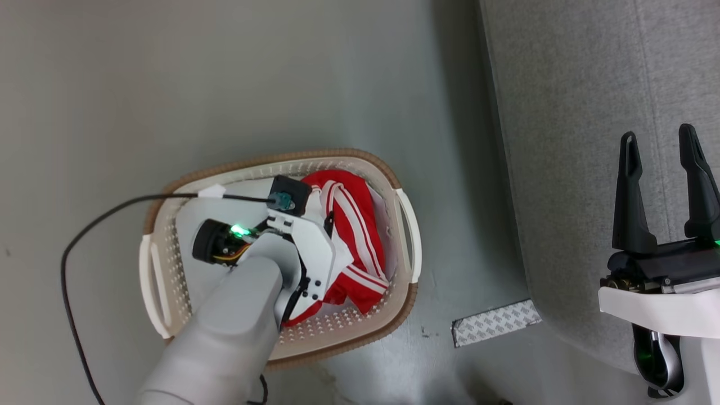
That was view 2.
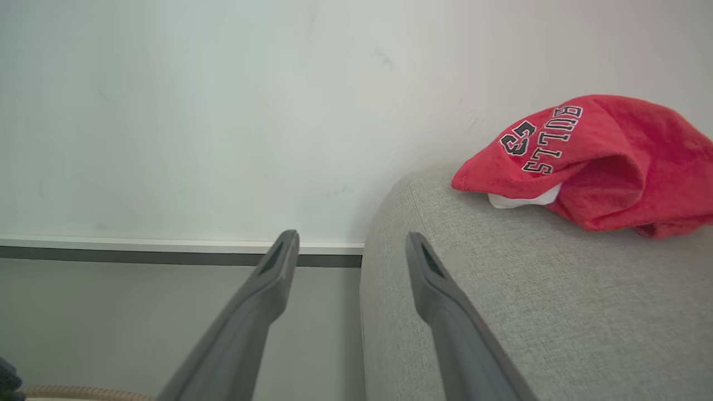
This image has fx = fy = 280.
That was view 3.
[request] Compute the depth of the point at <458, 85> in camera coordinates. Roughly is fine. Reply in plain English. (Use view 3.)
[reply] The estimated depth of the point at <458, 85> from the camera is 41 cm.
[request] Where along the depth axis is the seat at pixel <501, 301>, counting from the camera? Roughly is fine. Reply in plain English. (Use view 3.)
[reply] The distance between the camera and the seat at pixel <501, 301> comes out to 18 cm.
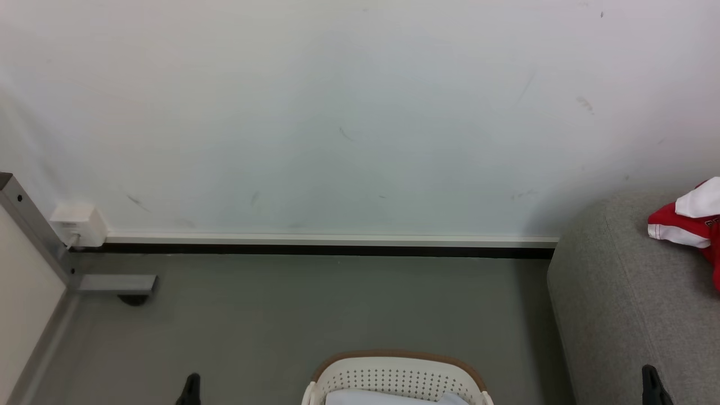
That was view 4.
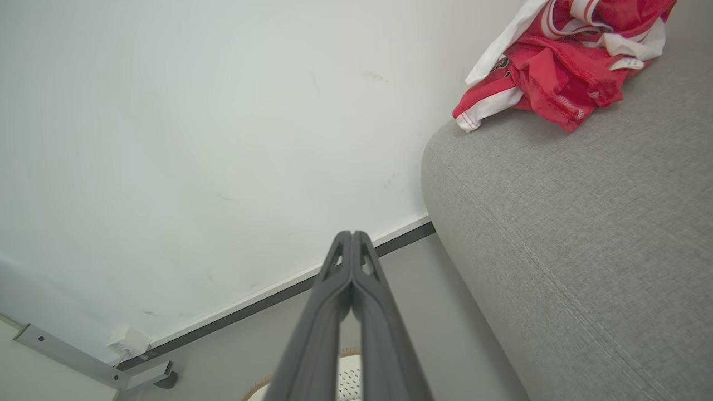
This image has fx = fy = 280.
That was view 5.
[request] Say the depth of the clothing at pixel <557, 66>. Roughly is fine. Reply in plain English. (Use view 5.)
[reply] Relative to the camera, the clothing at pixel <557, 66> sits at a depth of 25 cm.
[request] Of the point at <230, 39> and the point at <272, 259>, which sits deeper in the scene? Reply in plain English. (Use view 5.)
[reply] Of the point at <230, 39> and the point at <272, 259>, the more remote from the camera is the point at <272, 259>.
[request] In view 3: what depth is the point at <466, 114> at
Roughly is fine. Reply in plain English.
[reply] Relative to the camera, the point at <466, 114> sits at a depth of 44 cm.
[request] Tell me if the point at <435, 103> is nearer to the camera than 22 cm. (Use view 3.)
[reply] No.
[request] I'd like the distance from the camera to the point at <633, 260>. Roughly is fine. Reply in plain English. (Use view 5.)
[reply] The point at <633, 260> has a depth from the camera of 17 cm.
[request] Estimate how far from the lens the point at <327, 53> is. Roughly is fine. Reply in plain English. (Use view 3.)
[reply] In camera coordinates, the point at <327, 53> has a depth of 38 cm.
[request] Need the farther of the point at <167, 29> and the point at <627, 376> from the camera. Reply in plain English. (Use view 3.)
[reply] Comparing the point at <627, 376> and the point at <167, 29>, the more distant object is the point at <167, 29>.
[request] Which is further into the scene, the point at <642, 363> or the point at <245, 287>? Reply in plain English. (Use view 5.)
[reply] Looking at the point at <642, 363> and the point at <245, 287>, the one further back is the point at <245, 287>.
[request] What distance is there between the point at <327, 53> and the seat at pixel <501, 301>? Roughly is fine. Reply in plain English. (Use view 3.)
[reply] The seat at pixel <501, 301> lies at a distance from the point at <327, 53> of about 38 cm.
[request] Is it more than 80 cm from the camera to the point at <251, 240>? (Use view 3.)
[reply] No.
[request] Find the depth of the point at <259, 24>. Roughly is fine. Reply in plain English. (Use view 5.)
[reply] By my estimate, the point at <259, 24> is 47 cm from the camera.
